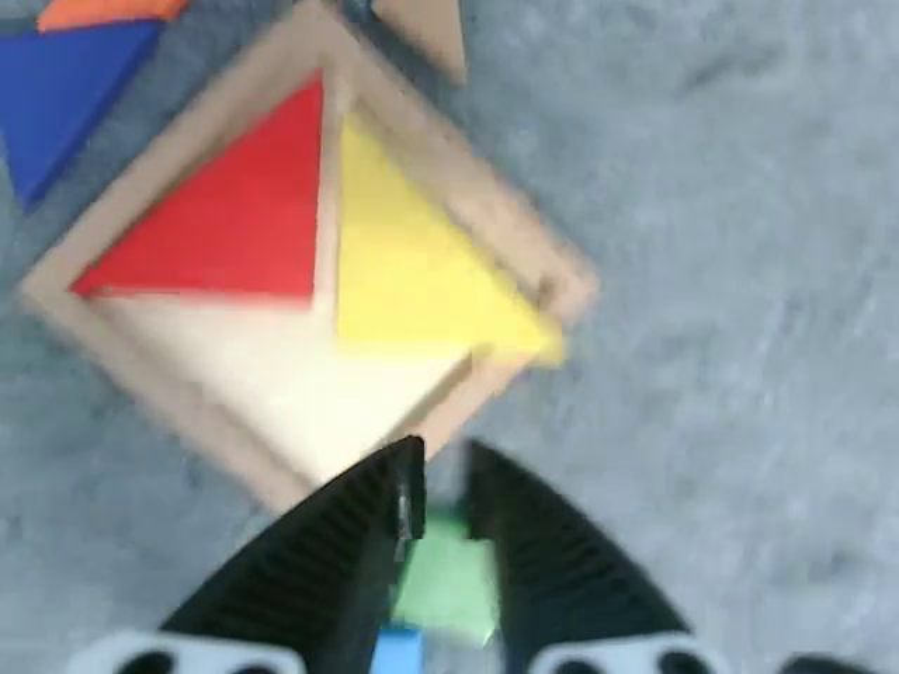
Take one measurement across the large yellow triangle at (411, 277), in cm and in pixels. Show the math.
Physical size ~ 5.3 cm
Edges: (338, 348), (462, 230)
Size in the image = sqrt((462 - 338)**2 + (348 - 230)**2) = 171 px
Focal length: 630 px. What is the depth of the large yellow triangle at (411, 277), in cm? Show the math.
Depth = focal length * physical size / size in the image = 630 * 5.3 / 171 = 19.5 cm
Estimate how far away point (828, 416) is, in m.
0.21
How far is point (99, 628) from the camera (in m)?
0.21
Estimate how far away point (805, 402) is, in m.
0.21
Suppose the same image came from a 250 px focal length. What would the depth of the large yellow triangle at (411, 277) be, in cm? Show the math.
Depth = focal length * physical size / size in the image = 250 * 5.3 / 171 = 7.7 cm
